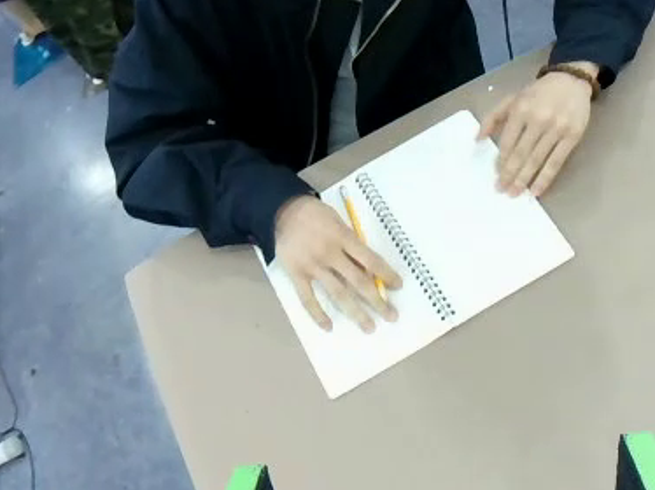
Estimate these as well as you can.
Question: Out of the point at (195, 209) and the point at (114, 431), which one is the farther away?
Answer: the point at (114, 431)

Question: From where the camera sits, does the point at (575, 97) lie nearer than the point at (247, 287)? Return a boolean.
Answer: true

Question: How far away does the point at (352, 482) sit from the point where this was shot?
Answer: 0.567 metres

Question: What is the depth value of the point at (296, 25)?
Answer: 0.658 metres

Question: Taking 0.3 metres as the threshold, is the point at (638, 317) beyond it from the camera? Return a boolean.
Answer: true

